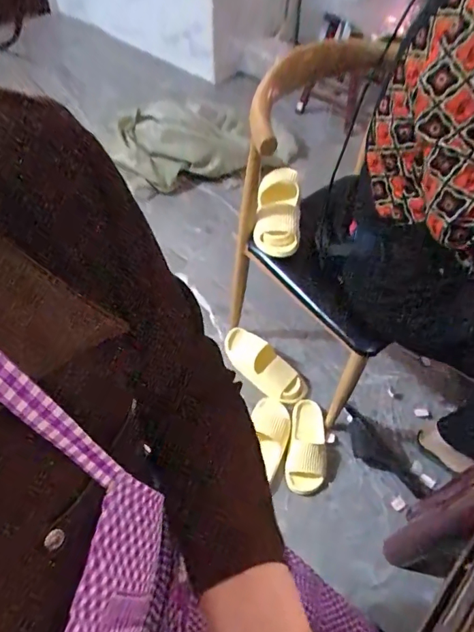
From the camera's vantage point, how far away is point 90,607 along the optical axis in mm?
206

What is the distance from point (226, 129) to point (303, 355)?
43.05 inches

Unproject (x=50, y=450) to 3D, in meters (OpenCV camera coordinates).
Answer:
(-0.078, 0.056, 0.188)

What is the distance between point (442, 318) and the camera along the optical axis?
3.018 ft

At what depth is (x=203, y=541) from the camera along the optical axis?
0.322 meters

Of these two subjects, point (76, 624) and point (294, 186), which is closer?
point (76, 624)

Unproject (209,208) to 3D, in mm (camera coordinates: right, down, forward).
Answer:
(-109, -425, 1770)

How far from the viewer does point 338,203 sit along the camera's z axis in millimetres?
912

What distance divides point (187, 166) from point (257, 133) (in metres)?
1.034

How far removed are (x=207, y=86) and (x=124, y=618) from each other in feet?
7.601

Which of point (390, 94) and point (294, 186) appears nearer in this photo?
point (390, 94)

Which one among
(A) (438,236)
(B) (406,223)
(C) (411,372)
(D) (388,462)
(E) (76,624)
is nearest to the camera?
(E) (76,624)

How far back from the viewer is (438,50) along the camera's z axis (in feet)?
1.918

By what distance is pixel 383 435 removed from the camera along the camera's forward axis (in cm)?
119.0

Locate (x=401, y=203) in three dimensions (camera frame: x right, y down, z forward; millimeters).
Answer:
(281, -192, 766)

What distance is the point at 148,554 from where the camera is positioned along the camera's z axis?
0.848ft

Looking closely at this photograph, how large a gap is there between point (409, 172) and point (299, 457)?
2.357 ft

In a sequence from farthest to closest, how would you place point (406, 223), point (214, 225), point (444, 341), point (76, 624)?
point (214, 225), point (444, 341), point (406, 223), point (76, 624)

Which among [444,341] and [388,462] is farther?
[388,462]

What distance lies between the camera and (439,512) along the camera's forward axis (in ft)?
3.471

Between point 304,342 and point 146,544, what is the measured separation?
114.4 centimetres

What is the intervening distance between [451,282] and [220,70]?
7.150 ft

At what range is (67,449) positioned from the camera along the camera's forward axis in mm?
193
